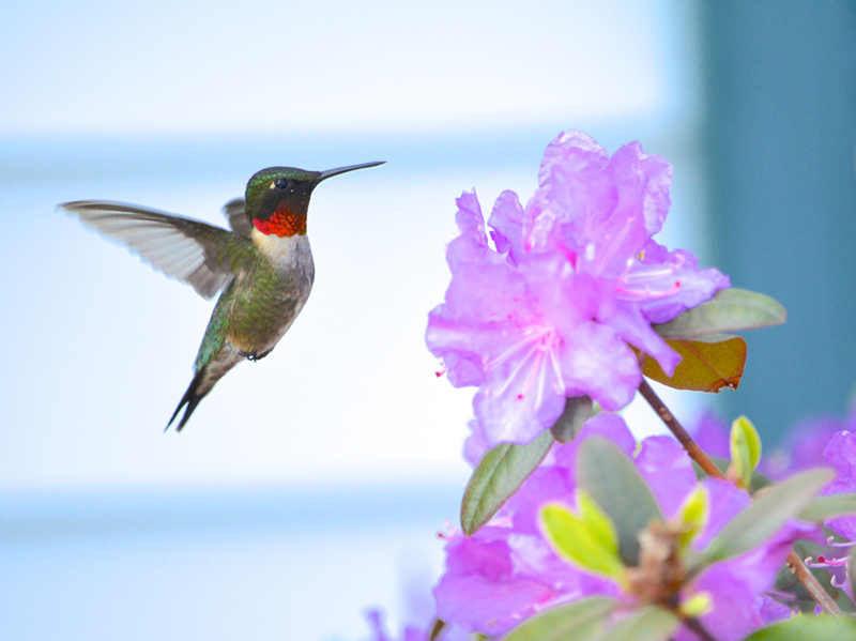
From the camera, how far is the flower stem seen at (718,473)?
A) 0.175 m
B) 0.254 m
B)
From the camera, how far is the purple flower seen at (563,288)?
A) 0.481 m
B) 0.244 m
B)
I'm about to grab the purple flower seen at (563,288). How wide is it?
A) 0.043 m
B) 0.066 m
B)
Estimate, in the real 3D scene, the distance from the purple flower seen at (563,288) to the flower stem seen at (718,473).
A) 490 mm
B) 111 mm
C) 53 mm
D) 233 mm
C)
